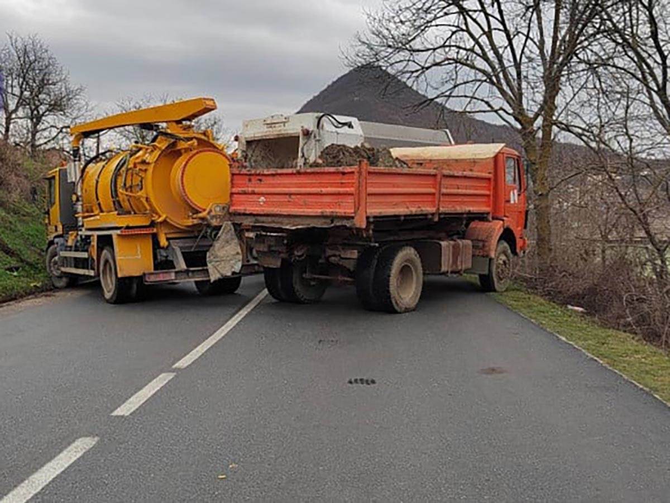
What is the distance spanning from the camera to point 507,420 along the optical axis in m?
5.54

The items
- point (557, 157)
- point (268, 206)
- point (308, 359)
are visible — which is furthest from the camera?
point (557, 157)

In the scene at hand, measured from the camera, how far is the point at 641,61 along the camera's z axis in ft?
47.0

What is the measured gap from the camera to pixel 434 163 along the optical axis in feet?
46.7

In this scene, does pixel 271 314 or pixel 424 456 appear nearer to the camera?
pixel 424 456

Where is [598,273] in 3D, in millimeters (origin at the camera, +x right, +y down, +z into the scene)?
(5290, 438, 14492)

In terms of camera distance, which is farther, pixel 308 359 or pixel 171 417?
pixel 308 359

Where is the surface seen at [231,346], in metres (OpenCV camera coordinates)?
(-1.22, 1.12, 8.48)

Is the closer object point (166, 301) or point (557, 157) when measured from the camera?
point (166, 301)

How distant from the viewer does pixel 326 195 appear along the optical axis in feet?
32.4

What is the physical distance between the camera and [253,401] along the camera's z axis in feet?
20.0

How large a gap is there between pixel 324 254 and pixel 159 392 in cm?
522

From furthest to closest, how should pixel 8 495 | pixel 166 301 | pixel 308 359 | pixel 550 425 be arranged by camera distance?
pixel 166 301
pixel 308 359
pixel 550 425
pixel 8 495

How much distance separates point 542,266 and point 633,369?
9104mm

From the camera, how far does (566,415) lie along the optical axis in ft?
18.7

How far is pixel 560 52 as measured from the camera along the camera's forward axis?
16578 mm

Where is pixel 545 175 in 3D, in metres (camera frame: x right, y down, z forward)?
(5.13, -1.85, 17.55)

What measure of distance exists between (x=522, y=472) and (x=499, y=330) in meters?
5.40

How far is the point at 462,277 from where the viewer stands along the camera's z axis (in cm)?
1691

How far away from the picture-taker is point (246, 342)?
877 centimetres

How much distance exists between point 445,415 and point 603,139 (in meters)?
10.4

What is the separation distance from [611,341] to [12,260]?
13536 mm

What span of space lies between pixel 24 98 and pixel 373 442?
93.2 feet
